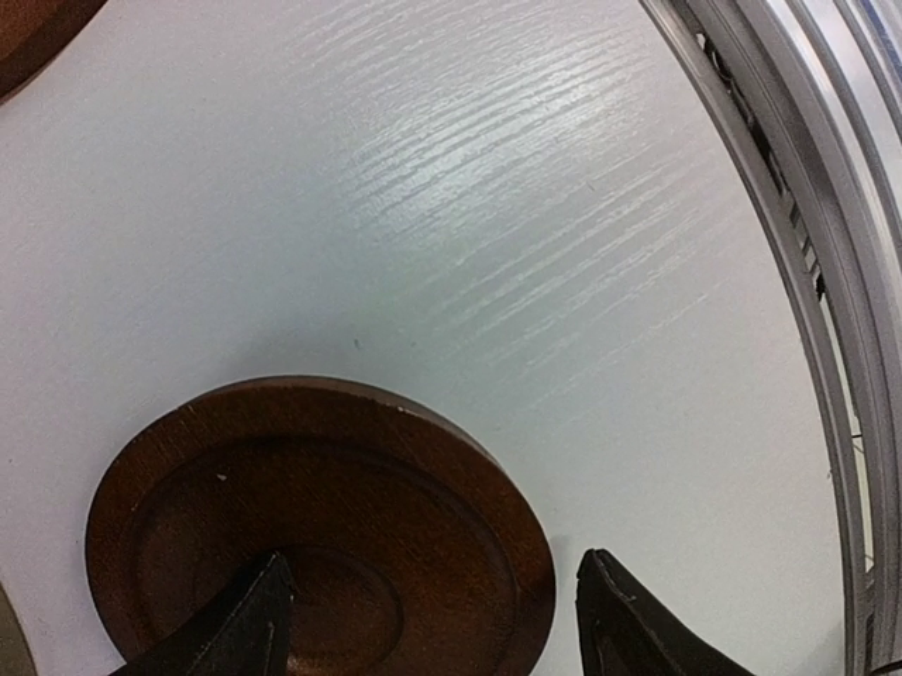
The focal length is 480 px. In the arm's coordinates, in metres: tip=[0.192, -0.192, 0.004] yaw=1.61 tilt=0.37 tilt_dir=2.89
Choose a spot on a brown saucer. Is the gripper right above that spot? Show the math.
Brown saucer: at (415, 548)
Where the gripper would land: (435, 577)
Error right in the picture ≈ -0.005 m
Error up in the picture ≈ 0.008 m
Picture right, in the arm's axes = (cos(yaw), sin(yaw)) = (cos(1.61), sin(1.61)) = (-0.039, 0.999)
Picture up, in the arm's axes = (-sin(yaw), cos(yaw)) = (-0.999, -0.039)
Move = error right × picture right + error up × picture up = -0.005 × (-0.039, 0.999) + 0.008 × (-0.999, -0.039) = (-0.008, -0.005) m
Goal = tip + move = (0.192, -0.192) + (-0.008, -0.005) = (0.184, -0.197) m
Distance to move = √((-0.008)² + (-0.005)²) = 0.009 m
Lined up (within 0.02 m)? 0.009 < 0.02, so yes
